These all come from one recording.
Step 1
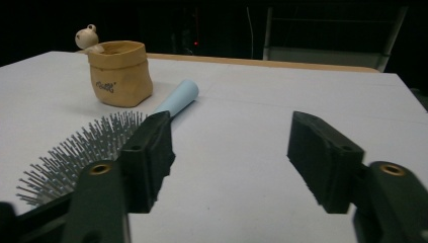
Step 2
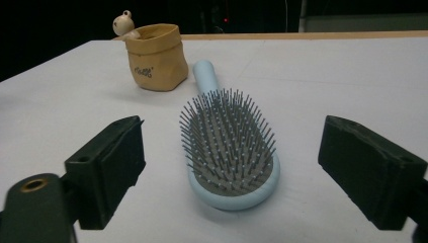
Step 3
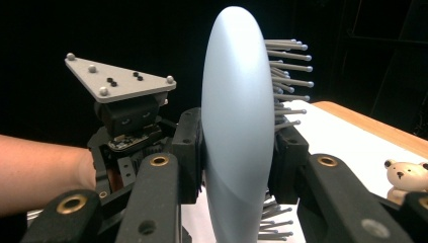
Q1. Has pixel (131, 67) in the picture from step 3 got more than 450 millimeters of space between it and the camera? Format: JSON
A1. {"value": true}

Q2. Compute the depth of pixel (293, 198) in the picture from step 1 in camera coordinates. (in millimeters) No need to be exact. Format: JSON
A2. {"value_mm": 171}

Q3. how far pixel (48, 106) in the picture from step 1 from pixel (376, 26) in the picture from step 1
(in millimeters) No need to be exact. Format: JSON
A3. {"value_mm": 1676}

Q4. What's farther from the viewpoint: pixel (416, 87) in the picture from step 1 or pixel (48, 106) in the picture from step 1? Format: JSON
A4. {"value": "pixel (416, 87) in the picture from step 1"}

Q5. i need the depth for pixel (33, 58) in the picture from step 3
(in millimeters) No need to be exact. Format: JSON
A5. {"value_mm": 864}

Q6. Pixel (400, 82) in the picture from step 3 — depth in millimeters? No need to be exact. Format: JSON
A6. {"value_mm": 1149}

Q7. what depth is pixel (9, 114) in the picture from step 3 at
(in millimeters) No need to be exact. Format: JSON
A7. {"value_mm": 926}

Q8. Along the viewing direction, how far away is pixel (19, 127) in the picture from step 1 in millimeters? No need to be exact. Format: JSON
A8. {"value_mm": 280}

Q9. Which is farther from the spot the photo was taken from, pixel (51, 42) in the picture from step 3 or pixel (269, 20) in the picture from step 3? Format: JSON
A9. {"value": "pixel (269, 20) in the picture from step 3"}

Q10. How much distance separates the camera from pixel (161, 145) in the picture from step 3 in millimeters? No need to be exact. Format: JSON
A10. {"value_mm": 204}

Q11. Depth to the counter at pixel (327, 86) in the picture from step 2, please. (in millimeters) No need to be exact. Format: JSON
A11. {"value_mm": 261}

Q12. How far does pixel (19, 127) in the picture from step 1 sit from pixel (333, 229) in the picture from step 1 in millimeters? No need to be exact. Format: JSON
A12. {"value_mm": 363}

